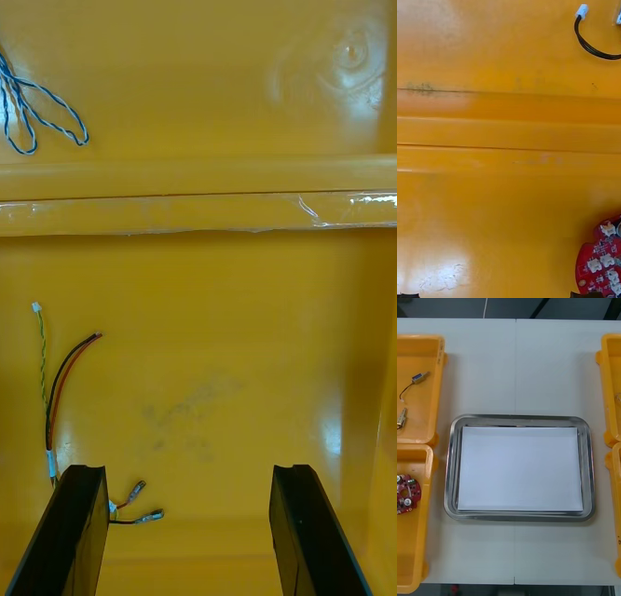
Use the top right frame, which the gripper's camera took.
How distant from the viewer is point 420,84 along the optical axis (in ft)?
0.717

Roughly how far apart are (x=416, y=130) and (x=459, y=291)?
158 mm

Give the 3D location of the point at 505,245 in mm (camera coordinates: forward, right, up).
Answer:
(259, -3, -76)

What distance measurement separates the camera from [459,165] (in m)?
0.184

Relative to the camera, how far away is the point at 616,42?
0.723 ft

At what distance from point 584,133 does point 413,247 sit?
0.161 m

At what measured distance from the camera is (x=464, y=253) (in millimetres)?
259

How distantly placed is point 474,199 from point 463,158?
0.070 metres

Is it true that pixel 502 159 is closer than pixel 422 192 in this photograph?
Yes

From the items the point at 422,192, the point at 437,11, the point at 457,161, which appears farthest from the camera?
the point at 422,192

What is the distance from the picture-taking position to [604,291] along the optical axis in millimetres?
263

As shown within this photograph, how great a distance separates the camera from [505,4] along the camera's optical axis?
0.208 meters

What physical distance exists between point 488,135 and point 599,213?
12.6 cm

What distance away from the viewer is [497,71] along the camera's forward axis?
8.67 inches

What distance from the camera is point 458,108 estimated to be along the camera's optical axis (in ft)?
0.643

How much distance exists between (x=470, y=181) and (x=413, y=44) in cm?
10.2

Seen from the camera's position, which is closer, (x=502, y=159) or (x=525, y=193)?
(x=502, y=159)

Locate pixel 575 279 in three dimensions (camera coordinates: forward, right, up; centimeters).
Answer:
(25.9, 5.2, -10.3)

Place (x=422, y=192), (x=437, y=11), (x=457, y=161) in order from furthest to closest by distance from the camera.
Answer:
1. (x=422, y=192)
2. (x=437, y=11)
3. (x=457, y=161)

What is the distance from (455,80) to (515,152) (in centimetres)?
7.2

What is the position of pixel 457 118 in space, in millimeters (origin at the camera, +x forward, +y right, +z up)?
(177, -28, 16)

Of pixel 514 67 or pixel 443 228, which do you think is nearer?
pixel 514 67

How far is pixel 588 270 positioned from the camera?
10.04 inches
